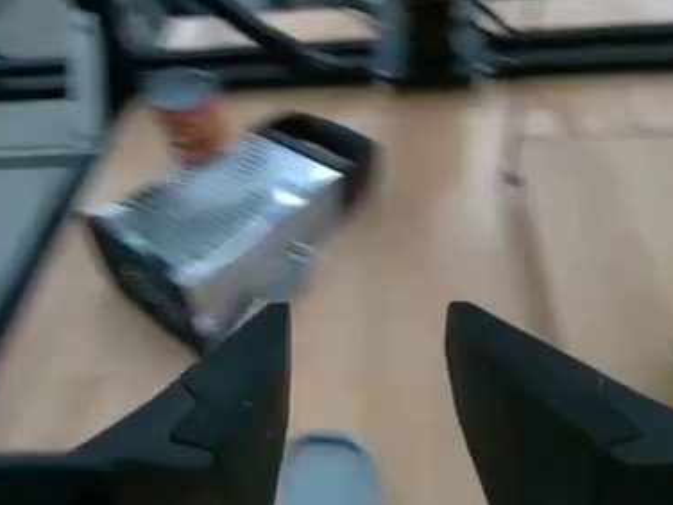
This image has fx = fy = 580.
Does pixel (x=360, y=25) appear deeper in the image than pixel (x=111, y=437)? yes
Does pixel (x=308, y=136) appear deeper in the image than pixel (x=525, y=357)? yes
